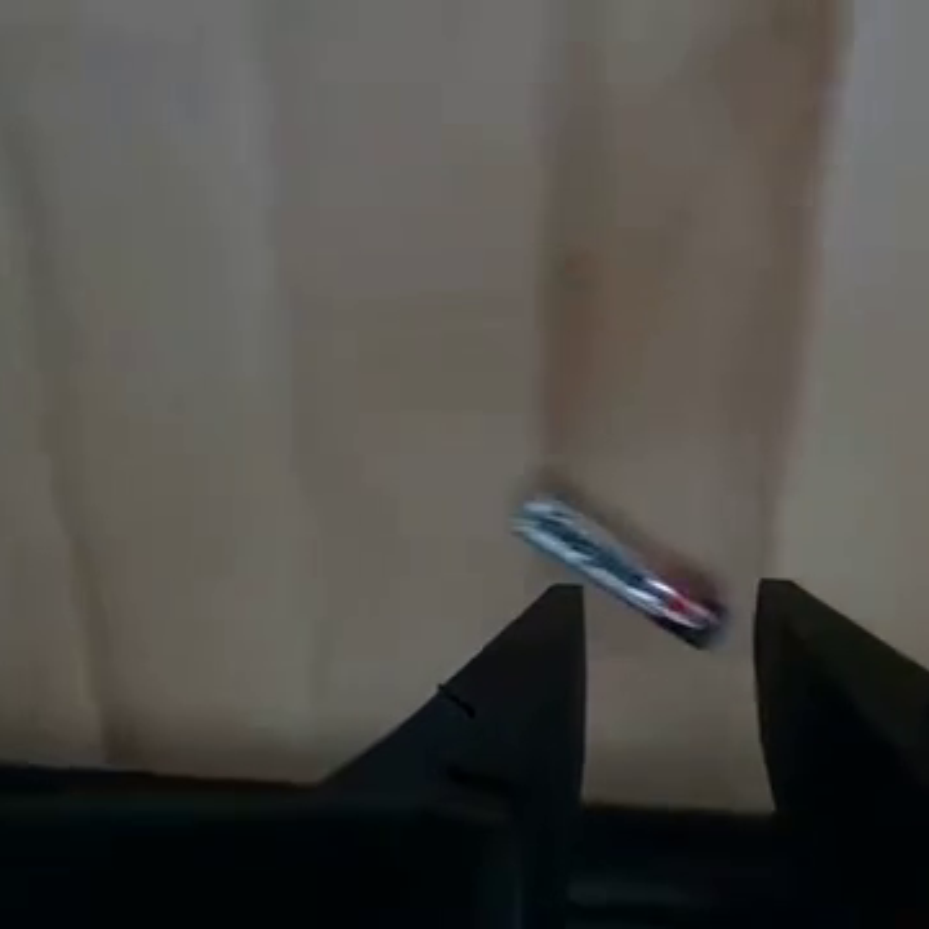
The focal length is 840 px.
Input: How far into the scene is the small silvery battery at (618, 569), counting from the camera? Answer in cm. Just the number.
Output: 16
